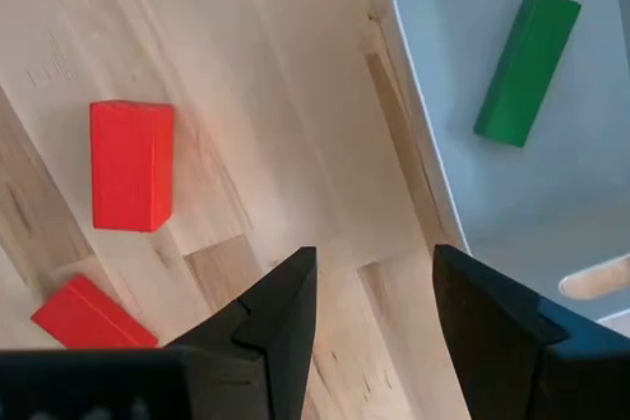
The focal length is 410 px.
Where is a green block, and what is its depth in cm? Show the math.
Pixel: (526, 68)
Edges: (500, 57), (551, 78)
Size in the image = sqrt((551 - 500)^2 + (78 - 57)^2) = 55 px
Physical size: about 2.8 cm
Depth = focal length * physical size / size in the image = 410 * 2.8 / 55 = 20.9 cm
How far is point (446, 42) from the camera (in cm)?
21.7
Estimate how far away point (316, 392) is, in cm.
26.9
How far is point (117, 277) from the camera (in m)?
0.236
